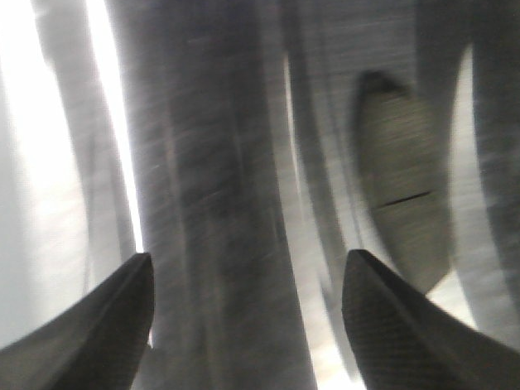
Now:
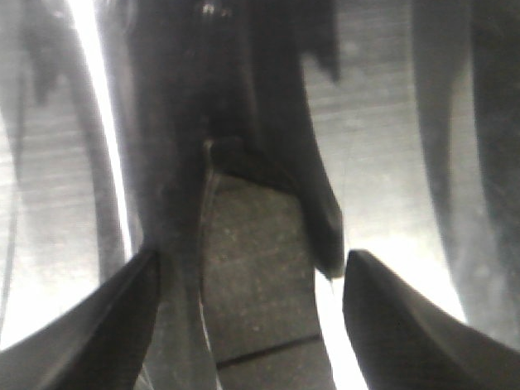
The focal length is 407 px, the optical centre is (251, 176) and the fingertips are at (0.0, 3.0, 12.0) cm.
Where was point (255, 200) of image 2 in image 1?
[398, 99]
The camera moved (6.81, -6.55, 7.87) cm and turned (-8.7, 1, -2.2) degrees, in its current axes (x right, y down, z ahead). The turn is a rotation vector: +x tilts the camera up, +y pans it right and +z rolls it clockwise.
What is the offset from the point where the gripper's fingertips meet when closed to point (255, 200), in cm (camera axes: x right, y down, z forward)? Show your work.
Same point in image 1: (398, 99)
Lens distortion: small
With the camera's turn undone = (398, 99) rotated by (8.7, -1, 2.2) degrees = (400, 39)
Shift in y = 39 - 200 = -161 px
Pixels from centre = 39 - 176 = -137 px
Depth = (focal length * move down - pixels from centre * move ahead) / shift = (407 * (-6.55) - (-137) * 7.87) / (-161) = (-2665.85 - (-1078.19)) / (-161) = -1587.66 / (-161) = 9.9 cm
Right of the camera = (x - centre x) * depth / focal length = (255 - 251) * 9.9 / 407 = 0.1 cm
Down from the camera = (y - centre y) * depth / focal length = (200 - 176) * 9.9 / 407 = 0.6 cm
From the fingertips = (right, down, depth) - fingertips = (0.1, 0.6, 9.9) - (0.0, 3.0, 12.0) = (0.1, -2.4, -2.1) cm
Would closing now pinch that exact spot? no
